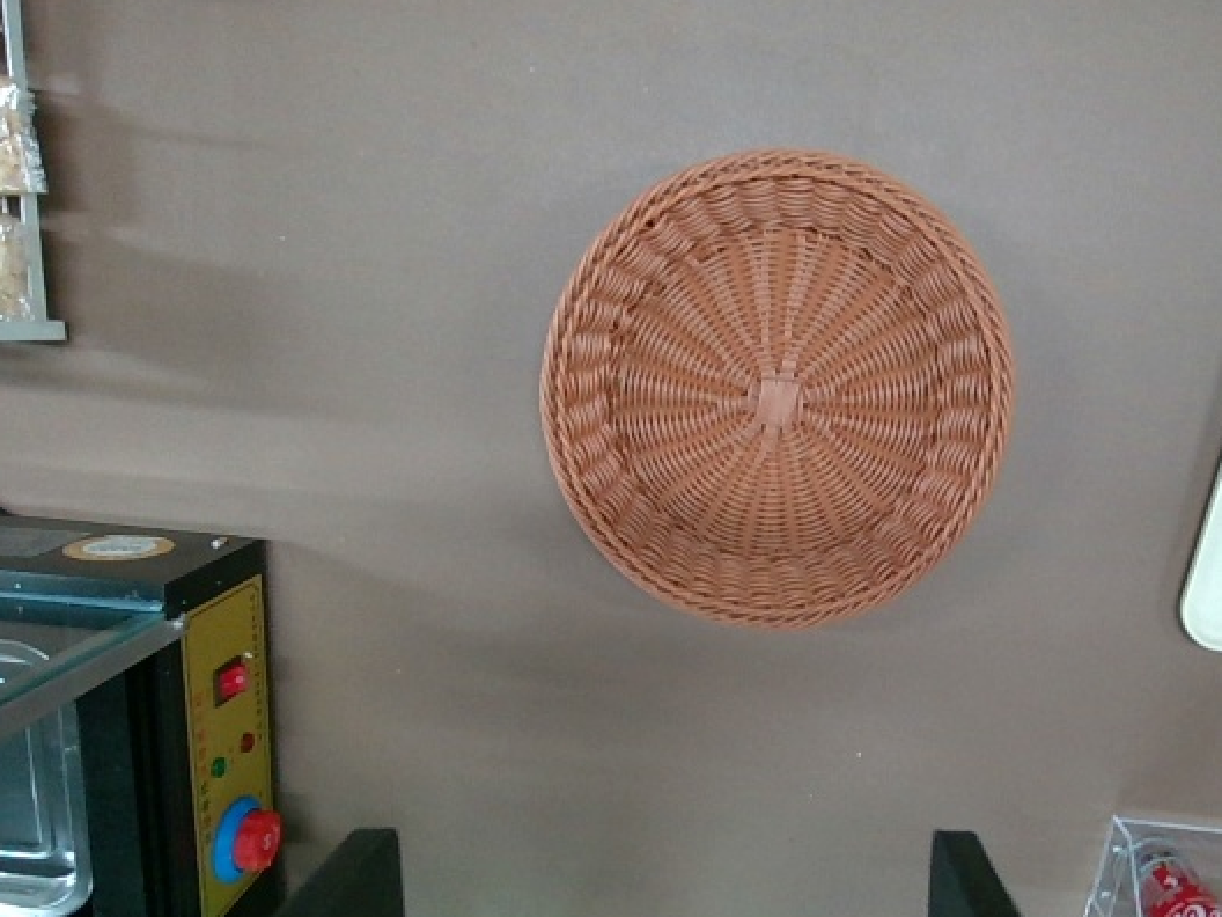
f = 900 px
Would the gripper, opening to 20 inches, be too small for the basket seen at (x=776, y=404)?
Options: No | Yes
Answer: No
The basket seen at (x=776, y=404) stays put; if you carried the red button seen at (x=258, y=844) there, would you move it right or left across the image?
Options: left | right
Answer: right
As the frame is displayed, does the basket seen at (x=776, y=404) sit down or up from the red button?
Options: down | up
Answer: up
